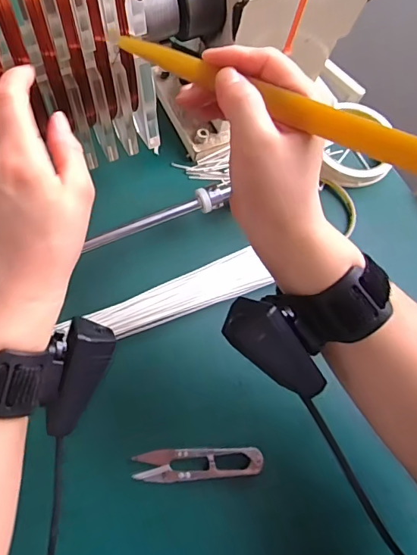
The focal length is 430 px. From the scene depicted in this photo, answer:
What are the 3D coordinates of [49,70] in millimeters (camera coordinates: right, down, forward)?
(-113, -147, 270)

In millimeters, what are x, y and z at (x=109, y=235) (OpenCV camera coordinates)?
(-94, -41, 386)

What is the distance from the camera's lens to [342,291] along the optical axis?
26.3 centimetres

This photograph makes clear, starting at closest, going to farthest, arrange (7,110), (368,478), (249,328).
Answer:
(7,110), (249,328), (368,478)

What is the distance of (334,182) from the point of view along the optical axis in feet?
1.557

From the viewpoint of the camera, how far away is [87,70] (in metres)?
0.290

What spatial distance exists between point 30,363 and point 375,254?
378mm

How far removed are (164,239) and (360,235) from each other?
20.7 cm

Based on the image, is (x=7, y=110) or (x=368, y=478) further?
(x=368, y=478)

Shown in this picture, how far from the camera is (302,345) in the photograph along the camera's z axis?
286 millimetres

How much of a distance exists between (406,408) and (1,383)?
230 millimetres

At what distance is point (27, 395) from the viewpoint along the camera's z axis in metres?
0.238

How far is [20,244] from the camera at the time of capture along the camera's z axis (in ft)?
0.718

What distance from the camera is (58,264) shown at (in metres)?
0.236

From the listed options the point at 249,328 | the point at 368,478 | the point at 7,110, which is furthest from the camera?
the point at 368,478

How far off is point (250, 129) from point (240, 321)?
114 millimetres

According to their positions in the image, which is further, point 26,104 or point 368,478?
point 368,478

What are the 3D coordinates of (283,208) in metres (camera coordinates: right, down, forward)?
(0.038, -0.040, 0.240)

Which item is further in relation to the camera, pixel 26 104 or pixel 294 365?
pixel 294 365

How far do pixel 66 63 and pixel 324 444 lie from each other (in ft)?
1.182

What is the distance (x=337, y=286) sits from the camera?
0.863 ft

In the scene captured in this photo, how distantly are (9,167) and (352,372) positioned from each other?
0.237 m

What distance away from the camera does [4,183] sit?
20.0 cm
